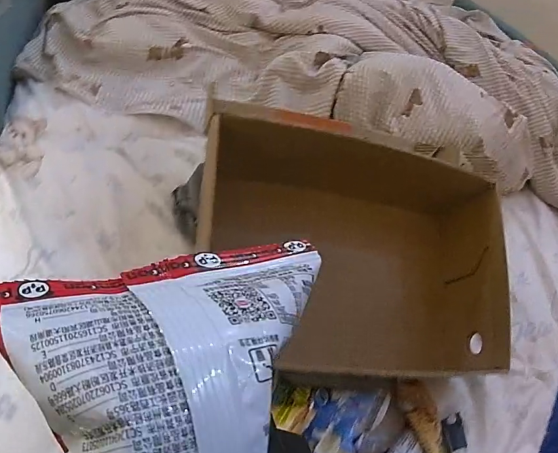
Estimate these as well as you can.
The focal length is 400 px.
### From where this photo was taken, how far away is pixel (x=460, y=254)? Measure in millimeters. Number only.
412

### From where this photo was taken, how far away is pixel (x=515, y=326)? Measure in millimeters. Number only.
445

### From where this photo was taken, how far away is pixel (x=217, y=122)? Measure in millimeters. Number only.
297

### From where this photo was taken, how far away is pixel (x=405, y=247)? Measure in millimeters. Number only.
428

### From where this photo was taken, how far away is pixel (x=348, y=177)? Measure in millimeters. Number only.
391

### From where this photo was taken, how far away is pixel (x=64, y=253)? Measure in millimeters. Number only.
359

